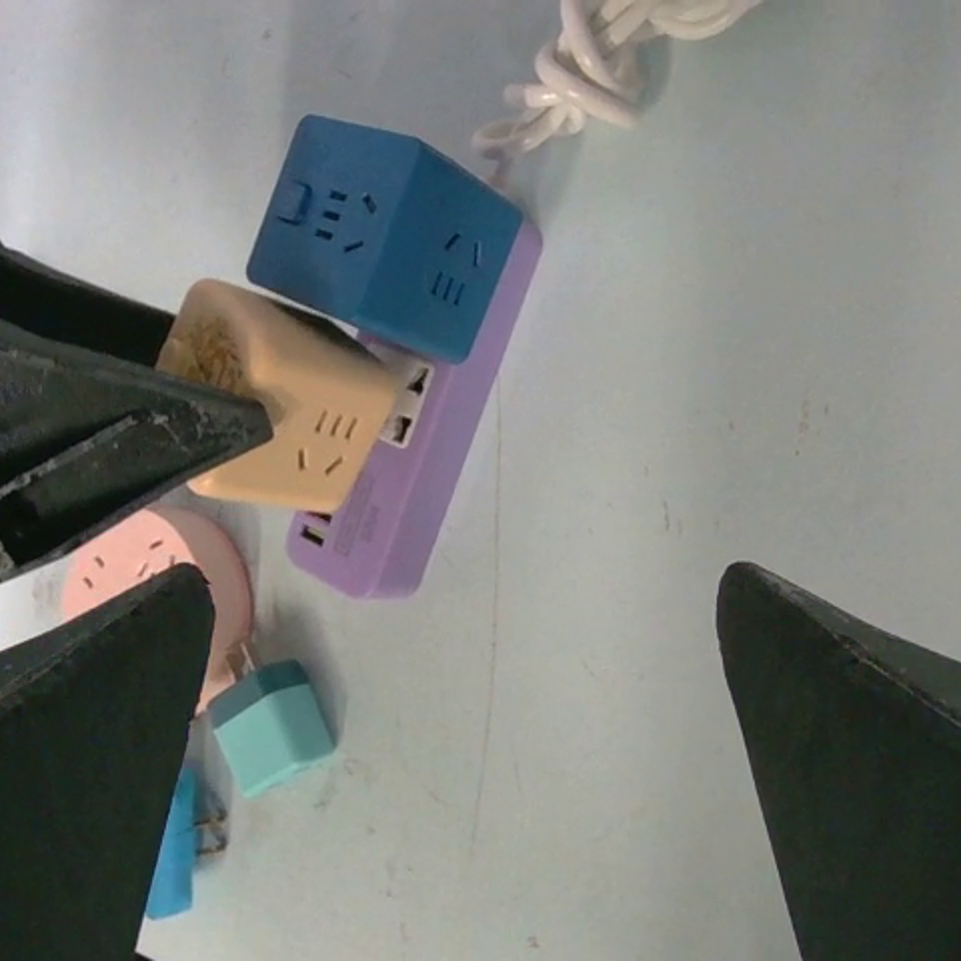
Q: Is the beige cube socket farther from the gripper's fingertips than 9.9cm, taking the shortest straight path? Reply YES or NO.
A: YES
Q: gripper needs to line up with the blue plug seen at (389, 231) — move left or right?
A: left
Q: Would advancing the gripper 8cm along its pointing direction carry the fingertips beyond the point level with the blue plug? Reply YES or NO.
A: NO
